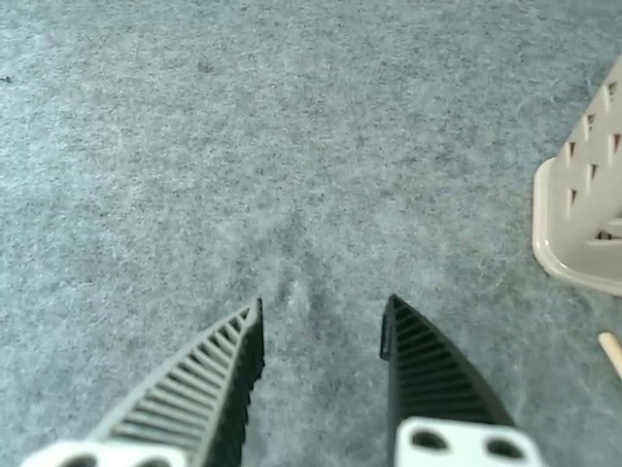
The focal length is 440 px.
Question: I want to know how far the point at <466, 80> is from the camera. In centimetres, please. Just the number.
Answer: 25.9

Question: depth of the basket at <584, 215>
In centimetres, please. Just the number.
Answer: 17.0

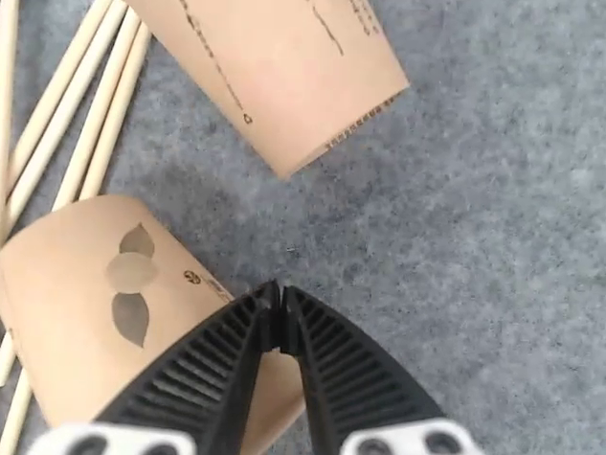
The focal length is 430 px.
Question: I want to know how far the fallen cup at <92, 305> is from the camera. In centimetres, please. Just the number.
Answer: 11.8

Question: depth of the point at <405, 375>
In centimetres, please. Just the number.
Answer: 9.2

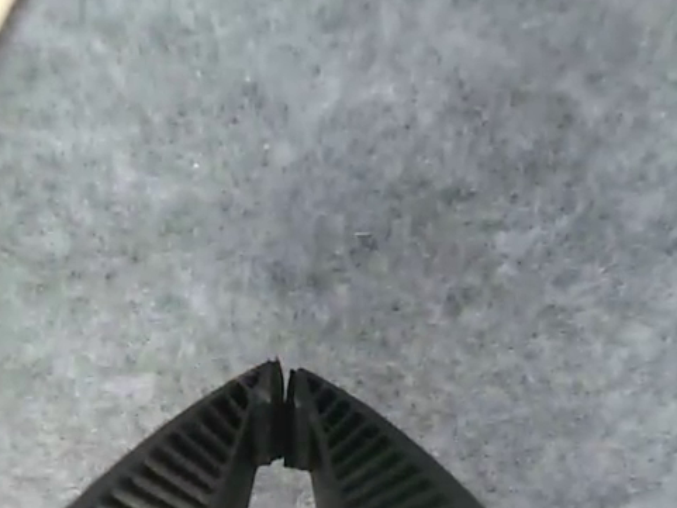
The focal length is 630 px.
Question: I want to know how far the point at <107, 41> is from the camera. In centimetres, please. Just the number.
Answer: 12.9

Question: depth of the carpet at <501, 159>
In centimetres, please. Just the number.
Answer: 13.5

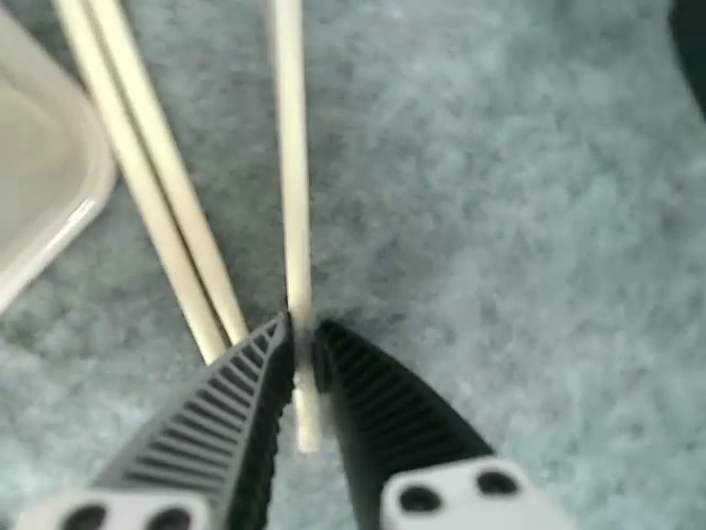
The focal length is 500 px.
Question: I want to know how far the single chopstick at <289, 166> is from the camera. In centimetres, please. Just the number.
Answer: 11.7

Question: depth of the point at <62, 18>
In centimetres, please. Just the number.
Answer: 12.0

